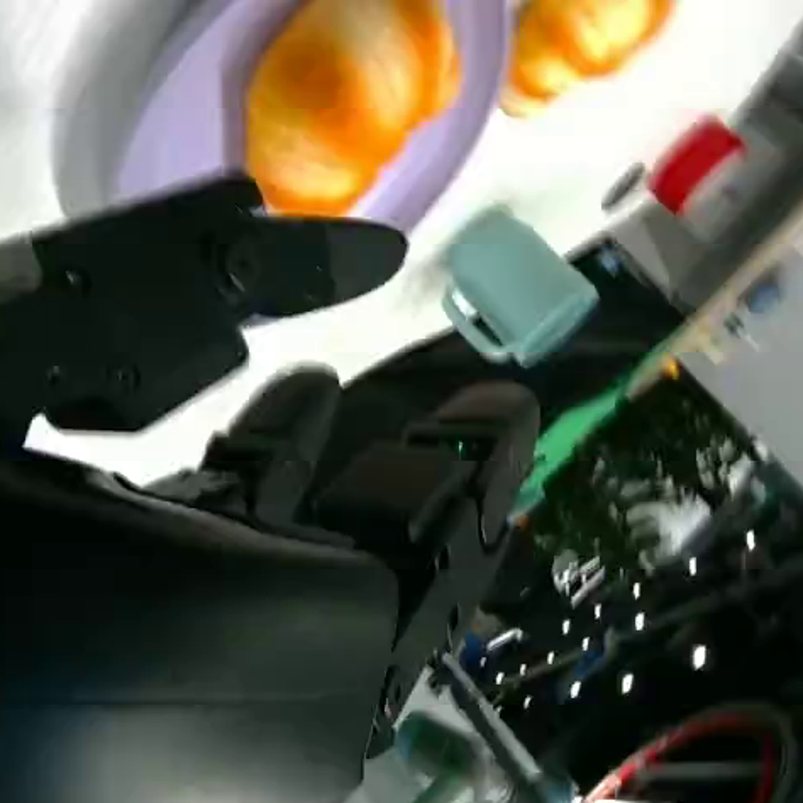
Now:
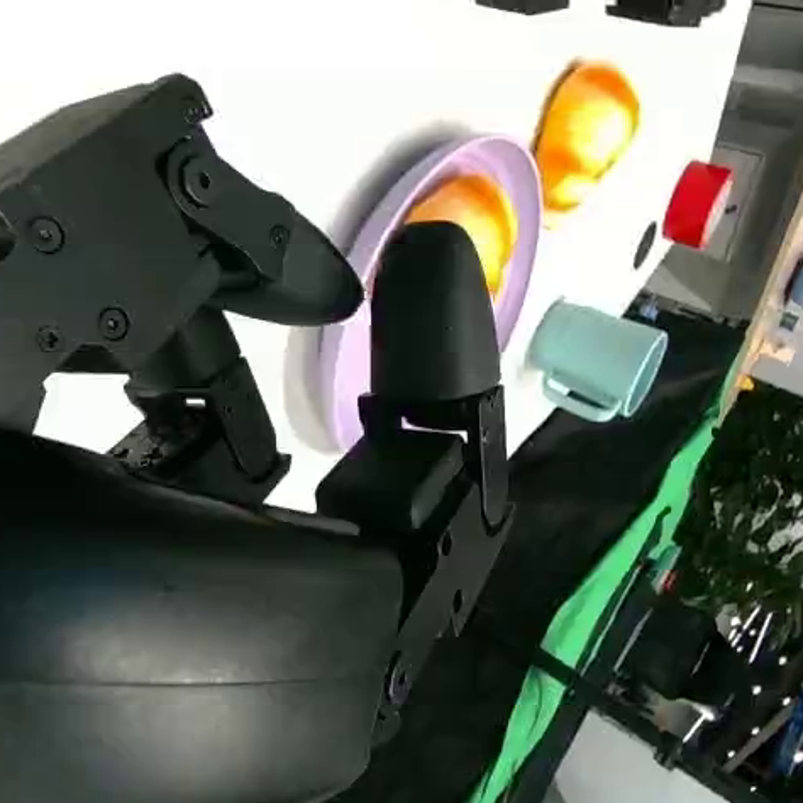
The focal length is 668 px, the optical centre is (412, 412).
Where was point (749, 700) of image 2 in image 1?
[556, 630]
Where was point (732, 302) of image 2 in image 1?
[690, 285]
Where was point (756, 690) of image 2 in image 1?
[565, 624]
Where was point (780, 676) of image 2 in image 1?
[589, 620]
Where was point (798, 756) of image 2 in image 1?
[575, 686]
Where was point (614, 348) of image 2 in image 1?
[534, 281]
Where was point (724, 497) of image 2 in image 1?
[608, 458]
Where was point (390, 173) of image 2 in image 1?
out of view
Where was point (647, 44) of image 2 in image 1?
out of view
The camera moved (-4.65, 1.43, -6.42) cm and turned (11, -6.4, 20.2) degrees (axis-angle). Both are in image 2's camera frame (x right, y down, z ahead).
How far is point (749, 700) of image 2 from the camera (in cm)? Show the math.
Match in image 1: (556, 630)
Lens distortion: small
Without the rotation = (556, 630) rotated by (-11, 6.4, -20.2) degrees = (750, 705)
Parallax in y = 705 − 700 = 5 px, too small to triangulate
Depth by eye ≈ 377.3 cm
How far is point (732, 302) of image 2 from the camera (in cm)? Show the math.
Match in image 1: (690, 285)
Lens distortion: small
Without the rotation = (690, 285) rotated by (-11, 6.4, -20.2) degrees = (729, 307)
Parallax in y = 307 − 302 = 5 px, too small to triangulate
Depth by eye ≈ 209.7 cm
